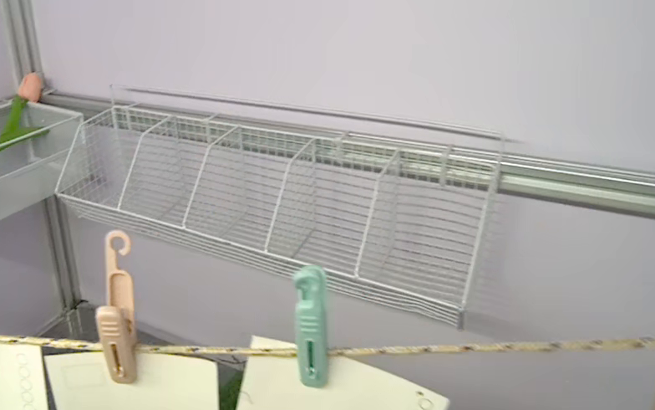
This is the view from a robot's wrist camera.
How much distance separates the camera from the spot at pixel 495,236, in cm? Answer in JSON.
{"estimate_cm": 68}
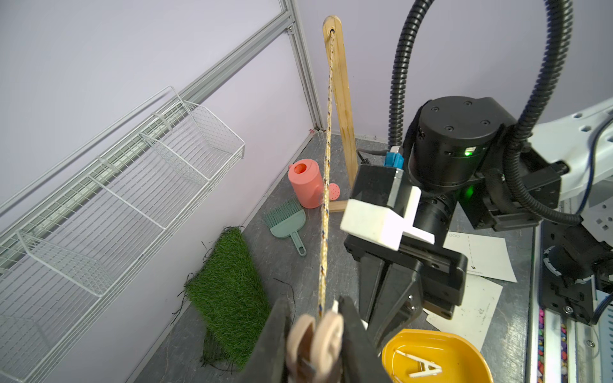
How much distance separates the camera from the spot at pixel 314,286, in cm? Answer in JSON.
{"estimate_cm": 55}
